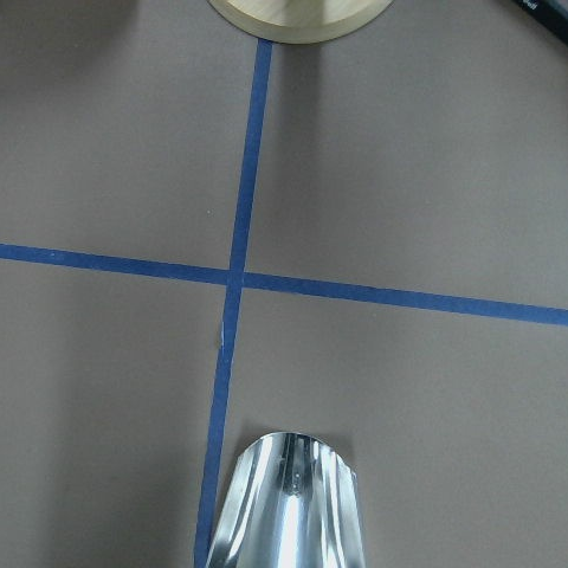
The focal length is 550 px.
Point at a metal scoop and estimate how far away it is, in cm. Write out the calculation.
Location: (295, 503)
Opposite edges: (225, 499), (357, 499)
Span in the image = 357 - 225 = 132 px
Real span: about 8.1 cm
Depth = focal length * real span / span in the image = 550 * 8.1 / 132 = 33.8 cm
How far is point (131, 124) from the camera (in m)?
0.365
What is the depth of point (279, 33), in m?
0.354
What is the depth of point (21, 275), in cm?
36.7
